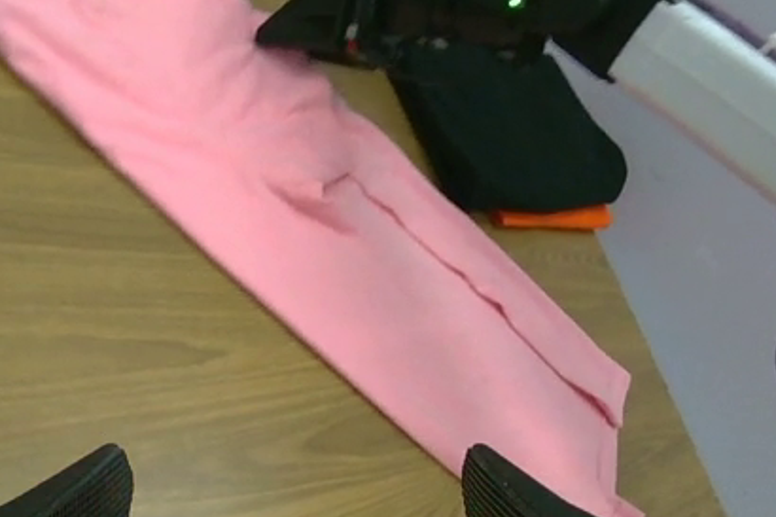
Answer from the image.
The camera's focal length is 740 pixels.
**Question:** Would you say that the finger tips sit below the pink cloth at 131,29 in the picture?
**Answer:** yes

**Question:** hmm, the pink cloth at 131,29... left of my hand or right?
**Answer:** left

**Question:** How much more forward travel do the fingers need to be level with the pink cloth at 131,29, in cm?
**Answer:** 41.6

